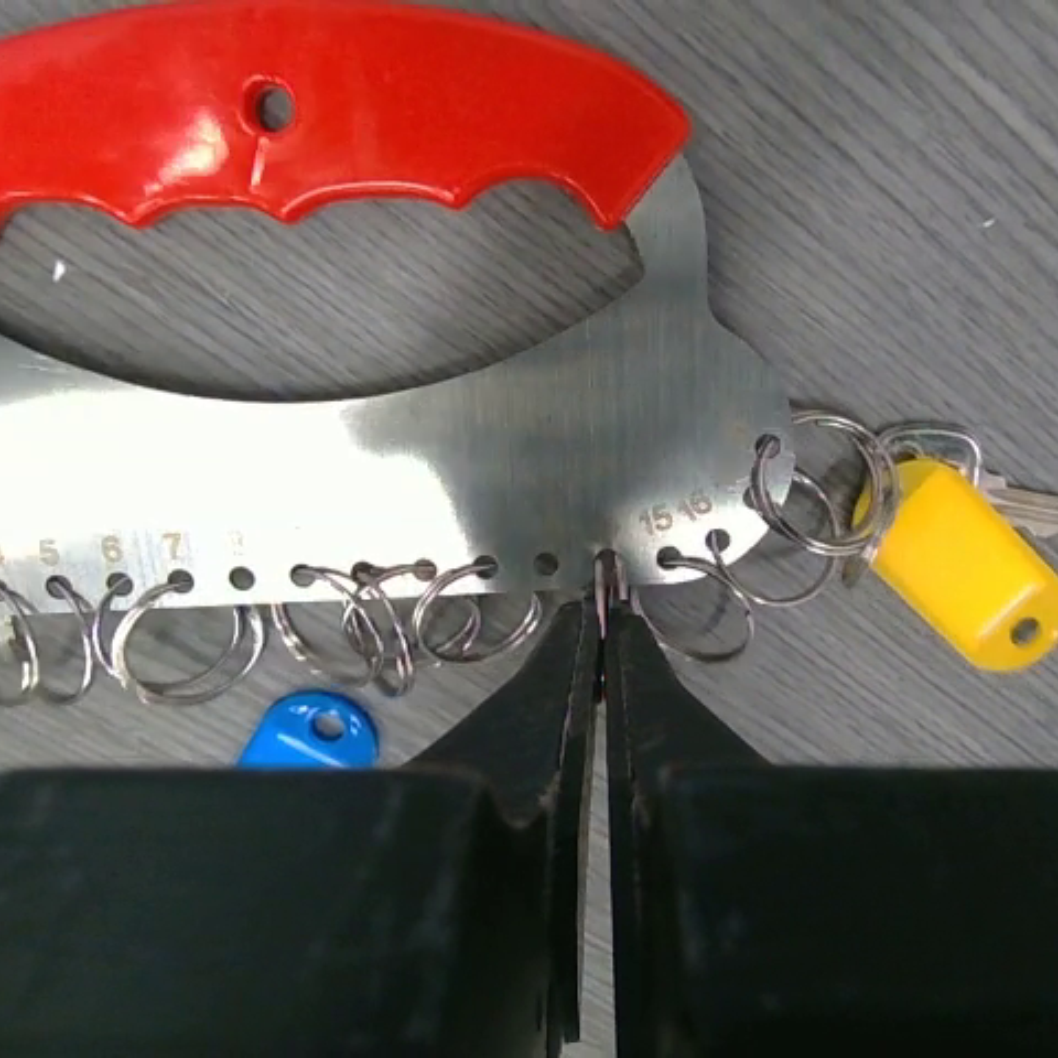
Prompt: If a curtain were drawn across the photo starting from the right edge, would the curved red handle be hidden before the centre is? Format: JSON
Response: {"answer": "no"}

Prompt: If this photo were mirrored horizontally, which would appear on the left, the curved red handle or the yellow key @ (953, 556)? Format: JSON
Response: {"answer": "the yellow key"}

